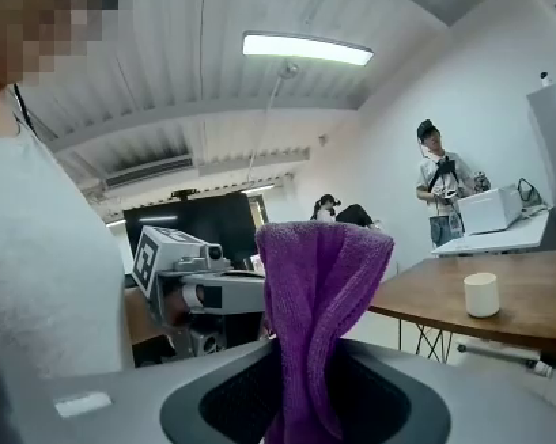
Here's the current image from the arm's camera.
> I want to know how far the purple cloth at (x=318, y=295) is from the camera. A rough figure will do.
Approximately 4 inches
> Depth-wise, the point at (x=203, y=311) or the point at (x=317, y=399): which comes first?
The point at (x=317, y=399)
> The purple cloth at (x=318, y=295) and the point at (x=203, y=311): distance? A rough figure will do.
Approximately 5 inches
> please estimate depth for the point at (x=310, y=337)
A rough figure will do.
Approximately 3 inches
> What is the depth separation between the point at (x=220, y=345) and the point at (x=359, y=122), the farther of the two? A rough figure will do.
Approximately 115 inches
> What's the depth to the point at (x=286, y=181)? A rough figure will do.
Approximately 224 inches
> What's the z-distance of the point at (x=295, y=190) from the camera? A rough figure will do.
Approximately 229 inches
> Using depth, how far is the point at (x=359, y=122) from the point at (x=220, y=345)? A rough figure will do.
Approximately 146 inches
